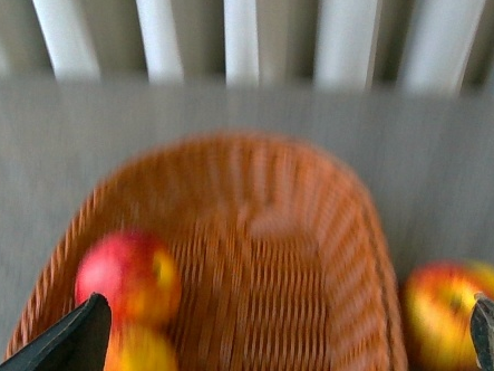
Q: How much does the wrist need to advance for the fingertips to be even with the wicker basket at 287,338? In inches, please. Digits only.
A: 6.1
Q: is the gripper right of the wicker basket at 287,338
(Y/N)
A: N
